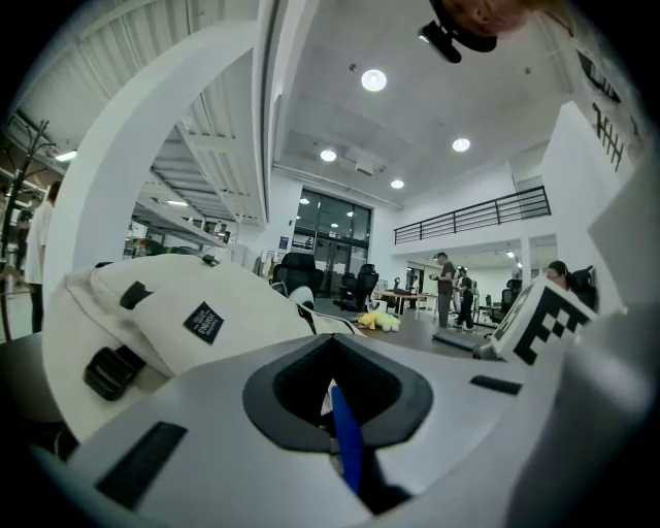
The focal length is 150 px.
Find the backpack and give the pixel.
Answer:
(207, 309)

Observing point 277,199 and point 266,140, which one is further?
point 277,199

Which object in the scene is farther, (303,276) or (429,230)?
(429,230)

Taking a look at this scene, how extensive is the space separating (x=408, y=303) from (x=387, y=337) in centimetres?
635.7

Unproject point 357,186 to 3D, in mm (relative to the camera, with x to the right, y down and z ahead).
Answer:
(1232, -3259, 6648)

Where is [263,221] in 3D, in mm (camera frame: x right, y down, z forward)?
(-2098, -1151, 4607)

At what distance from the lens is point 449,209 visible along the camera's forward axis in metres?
4.680

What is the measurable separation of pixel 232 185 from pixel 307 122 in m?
3.462

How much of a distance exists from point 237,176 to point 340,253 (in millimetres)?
4796

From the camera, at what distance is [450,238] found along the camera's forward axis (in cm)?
451.8

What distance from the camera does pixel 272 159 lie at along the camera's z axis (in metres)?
4.979

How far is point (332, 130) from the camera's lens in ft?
14.583

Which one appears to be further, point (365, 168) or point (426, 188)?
point (426, 188)

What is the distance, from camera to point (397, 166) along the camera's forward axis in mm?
5450

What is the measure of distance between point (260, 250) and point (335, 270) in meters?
3.082

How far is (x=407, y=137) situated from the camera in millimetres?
4131

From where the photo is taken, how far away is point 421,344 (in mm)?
436

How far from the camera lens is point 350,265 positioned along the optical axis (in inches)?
263.81
